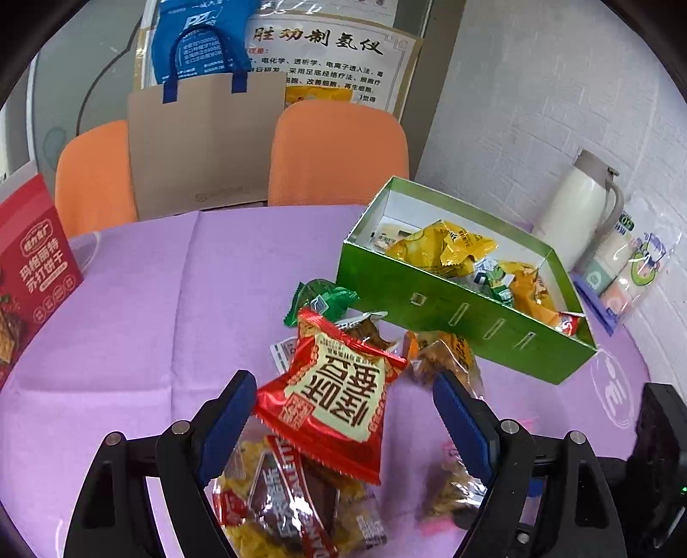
Question: What distance is the small green wrapper at 322,296 from the camera at? Give it in cm. No need to be exact. Don't use digits.
Answer: Twenty-one centimetres.

Question: What distance is the purple tablecloth at 129,309 from the camera at? Give it in cm. No need to be exact. Don't use digits.
Answer: Twenty centimetres.

Question: What distance is the green box at 433,309 from the camera at? Give it in cm. No need to be exact. Don't use digits.
Answer: Twenty-one centimetres.

Question: What distance is the red packet at 339,395 from the camera at? Give it in cm. No need to be exact. Don't use digits.
Answer: Fourteen centimetres.

Question: What distance is the spot at pixel 229,481 from the camera at? Give it in cm. No need to be exact. Don't use digits.
Answer: Eleven centimetres.

Question: What distance is the spot at pixel 437,158 from the camera at? Give it in cm. No need to be exact. Don't use digits.
Answer: Eighty-six centimetres.

